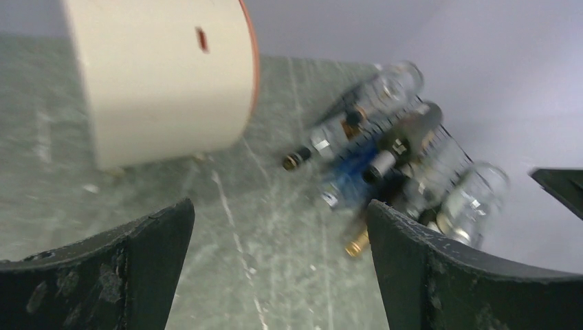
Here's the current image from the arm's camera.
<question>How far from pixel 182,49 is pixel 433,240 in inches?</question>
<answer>11.0 in</answer>
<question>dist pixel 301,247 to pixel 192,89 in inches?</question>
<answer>13.2 in</answer>
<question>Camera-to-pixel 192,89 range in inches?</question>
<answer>11.9 in</answer>
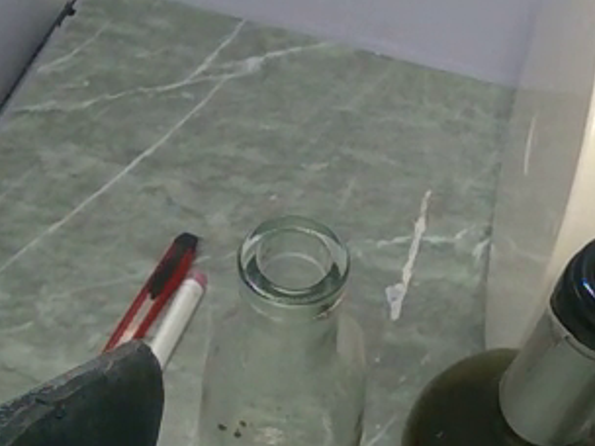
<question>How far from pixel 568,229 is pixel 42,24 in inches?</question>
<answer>19.3 in</answer>
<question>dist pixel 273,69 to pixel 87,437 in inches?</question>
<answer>20.7 in</answer>
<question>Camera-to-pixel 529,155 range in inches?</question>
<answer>17.2 in</answer>
